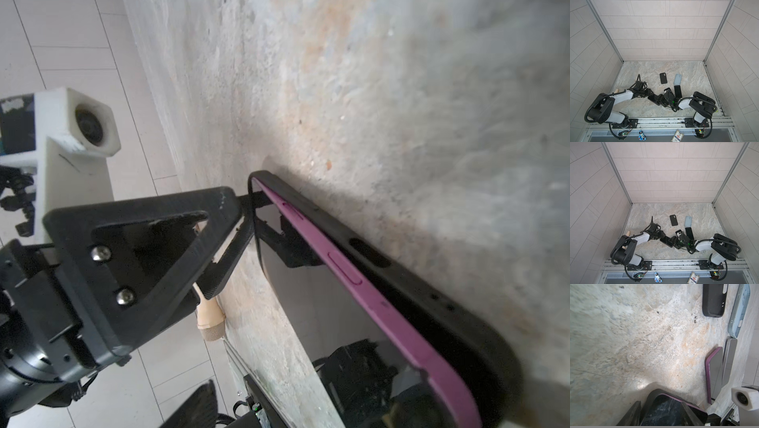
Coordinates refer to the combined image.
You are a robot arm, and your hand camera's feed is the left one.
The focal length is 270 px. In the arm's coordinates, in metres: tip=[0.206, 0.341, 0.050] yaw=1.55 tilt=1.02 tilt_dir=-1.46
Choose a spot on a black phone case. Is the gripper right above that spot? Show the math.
Black phone case: at (464, 324)
Spot straight below the gripper: (386, 349)
Offset right in the image ≈ 0.023 m
Offset up in the image ≈ 0.038 m
Image right, in the arm's axes = (cos(yaw), sin(yaw)) = (cos(1.55), sin(1.55)) = (0.021, 1.000)
Image up, in the arm's axes = (-sin(yaw), cos(yaw)) = (-1.000, 0.021)
Move = offset right * image right + offset up * image up = 0.023 * (0.021, 1.000) + 0.038 * (-1.000, 0.021) = (-0.038, 0.024) m
New position = tip + move = (0.206, 0.341) + (-0.038, 0.024) = (0.168, 0.365) m
Distance to move = sqrt((-0.038)^2 + 0.024^2) = 0.045 m
Lined up (within 0.02 m)? 0.045 >= 0.02, so no
